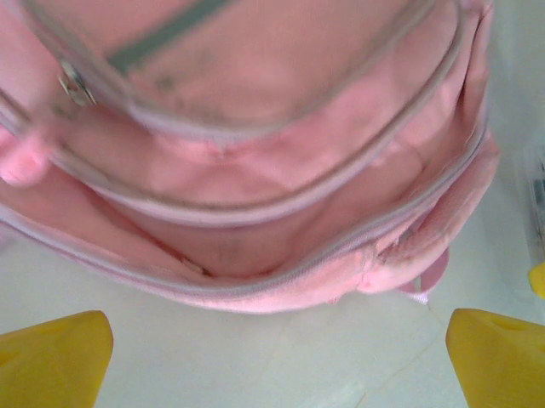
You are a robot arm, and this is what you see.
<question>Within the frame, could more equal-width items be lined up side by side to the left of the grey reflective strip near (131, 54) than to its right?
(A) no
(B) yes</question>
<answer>A</answer>
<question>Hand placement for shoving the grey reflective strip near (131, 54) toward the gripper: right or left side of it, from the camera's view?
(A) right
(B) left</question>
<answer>B</answer>
